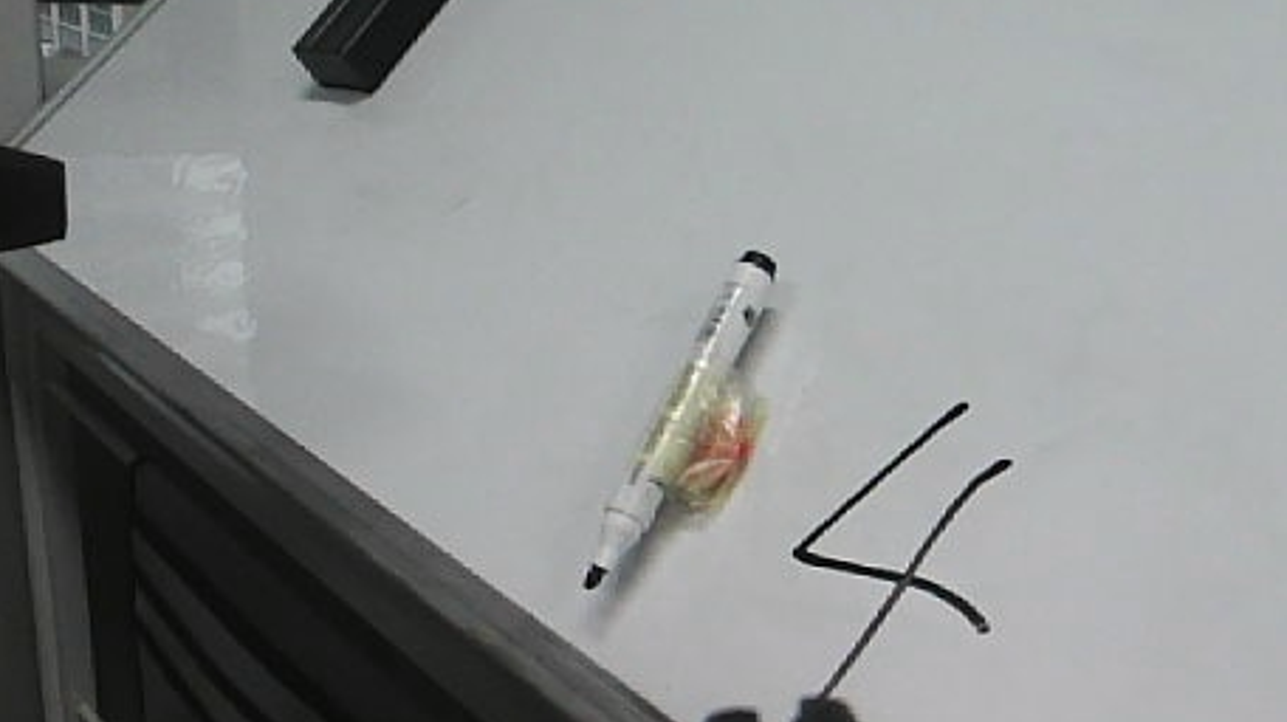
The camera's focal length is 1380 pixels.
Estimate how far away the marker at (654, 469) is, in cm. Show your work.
True size ≈ 12.6 cm
Edge pixels: (592, 588), (768, 256)
Size in the image = sqrt((768 - 592)^2 + (588 - 256)^2) = 376 px
Distance from the camera = focal length * true size / size in the image = 1380 * 12.6 / 376 = 46.2 cm
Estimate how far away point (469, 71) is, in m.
0.671
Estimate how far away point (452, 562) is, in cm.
48.8
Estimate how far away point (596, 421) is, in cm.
49.5
